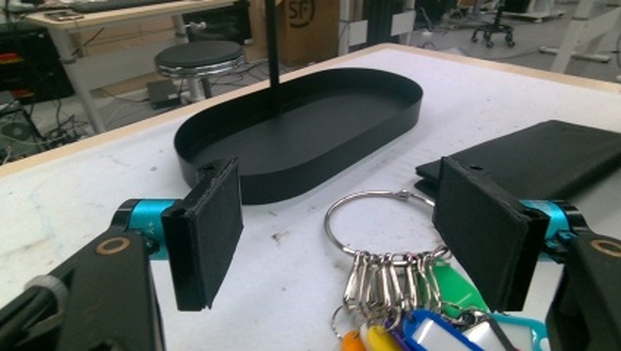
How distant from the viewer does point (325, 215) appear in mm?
240

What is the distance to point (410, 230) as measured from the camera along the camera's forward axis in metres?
0.231

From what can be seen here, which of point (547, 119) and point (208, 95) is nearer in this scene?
point (547, 119)

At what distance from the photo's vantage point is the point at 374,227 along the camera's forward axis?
0.235m

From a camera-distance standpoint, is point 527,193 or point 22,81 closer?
point 527,193

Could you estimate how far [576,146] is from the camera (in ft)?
0.961

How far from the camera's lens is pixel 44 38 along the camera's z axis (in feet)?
6.403

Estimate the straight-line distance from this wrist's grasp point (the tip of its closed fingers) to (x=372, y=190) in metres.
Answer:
0.162

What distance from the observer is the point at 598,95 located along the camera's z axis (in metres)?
0.420

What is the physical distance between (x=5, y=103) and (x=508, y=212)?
1785 mm

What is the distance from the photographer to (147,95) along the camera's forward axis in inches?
85.86

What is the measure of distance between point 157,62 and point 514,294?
1208 millimetres

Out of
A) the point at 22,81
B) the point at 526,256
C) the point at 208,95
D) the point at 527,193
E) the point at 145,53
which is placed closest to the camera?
the point at 526,256

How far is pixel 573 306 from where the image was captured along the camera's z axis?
64 millimetres

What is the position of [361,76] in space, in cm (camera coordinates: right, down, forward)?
(7.0, -13.8, 44.4)

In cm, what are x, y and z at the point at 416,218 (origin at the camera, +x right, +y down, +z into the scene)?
(8.0, 3.3, 24.1)

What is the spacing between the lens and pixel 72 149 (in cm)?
34.8

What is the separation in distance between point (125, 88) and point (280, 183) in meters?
2.423

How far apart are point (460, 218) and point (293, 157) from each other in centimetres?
23.1

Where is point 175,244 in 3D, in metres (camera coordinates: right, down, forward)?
(-0.031, 0.016, 0.072)

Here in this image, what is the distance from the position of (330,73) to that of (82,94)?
5.012ft

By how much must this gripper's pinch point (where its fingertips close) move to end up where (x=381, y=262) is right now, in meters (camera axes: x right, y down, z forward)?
(0.032, 0.044, 0.075)

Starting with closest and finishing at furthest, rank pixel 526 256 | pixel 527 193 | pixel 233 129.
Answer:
pixel 526 256, pixel 527 193, pixel 233 129

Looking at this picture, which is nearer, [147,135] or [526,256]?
[526,256]

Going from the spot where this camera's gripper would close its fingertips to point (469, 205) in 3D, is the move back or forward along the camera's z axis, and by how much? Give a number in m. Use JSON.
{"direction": "back", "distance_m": 0.024}

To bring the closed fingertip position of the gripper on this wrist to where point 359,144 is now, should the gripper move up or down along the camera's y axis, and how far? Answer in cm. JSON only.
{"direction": "up", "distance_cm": 3.6}

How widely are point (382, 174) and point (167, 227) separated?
23.7 centimetres
